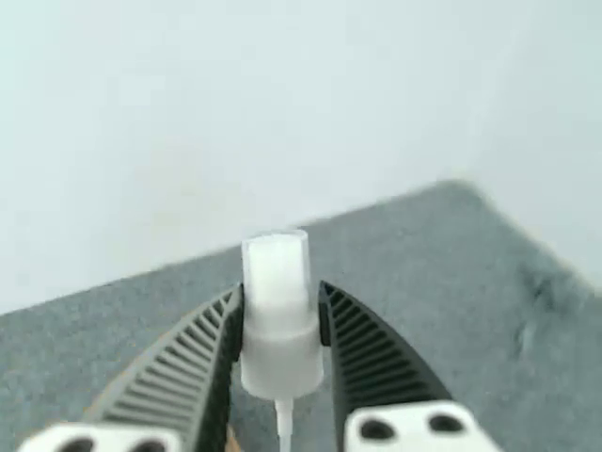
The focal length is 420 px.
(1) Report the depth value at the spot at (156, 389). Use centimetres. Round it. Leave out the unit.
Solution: 8
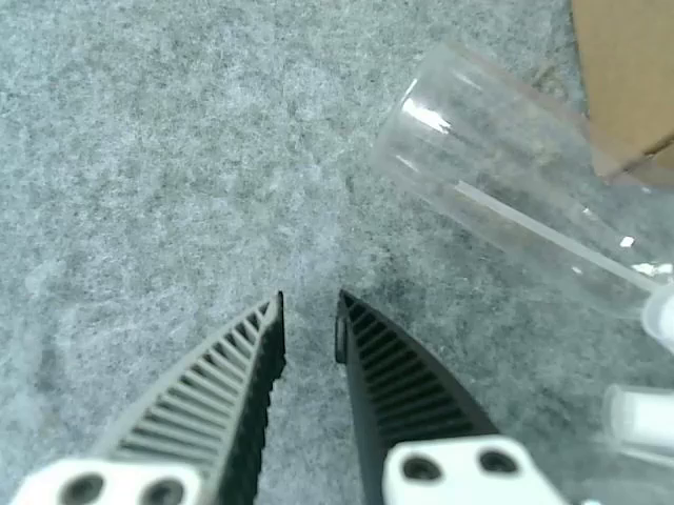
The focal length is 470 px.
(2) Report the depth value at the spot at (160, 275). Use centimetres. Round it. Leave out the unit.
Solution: 18
